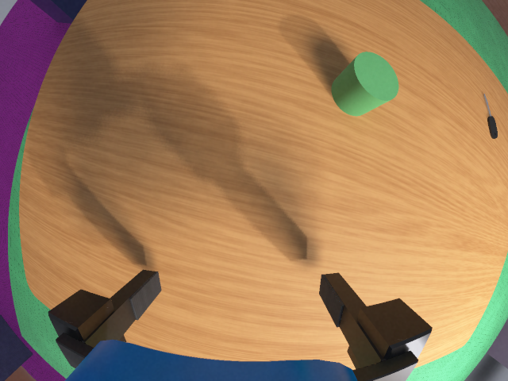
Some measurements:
Along the tool's pointing axis, how far past the tip is the spot at pixel column 279, row 346? -> 0.013 meters
Horizontally speaking, is the spot at pixel column 279, row 346 right of the tool tip? True or false? -> true
Is the cylinder at pixel column 364, row 84 less than 0.3 meters away from the gripper tips or not? True or false? -> true
Would a move to the left bring the gripper in line with the spot at pixel column 334, row 263? True or false? -> false
